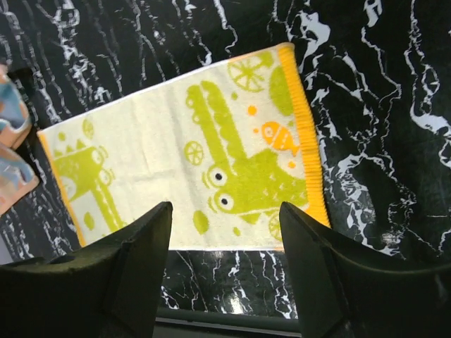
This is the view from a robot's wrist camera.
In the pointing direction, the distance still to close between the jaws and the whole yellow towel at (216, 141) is 17.7 cm.
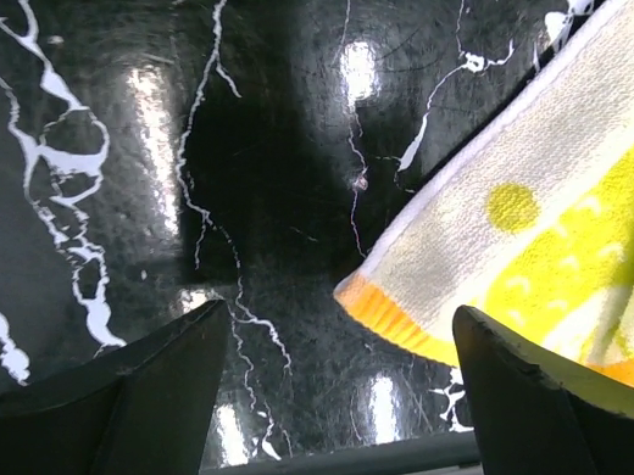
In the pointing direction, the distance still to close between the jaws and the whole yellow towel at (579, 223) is 3.7 cm.
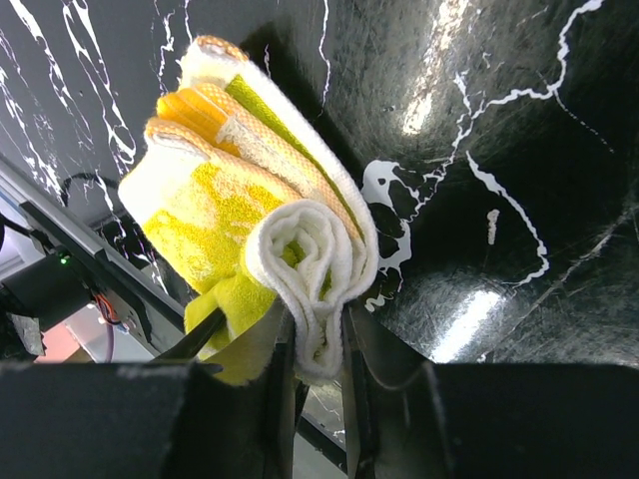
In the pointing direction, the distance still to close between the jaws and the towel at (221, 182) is 2.2 cm.
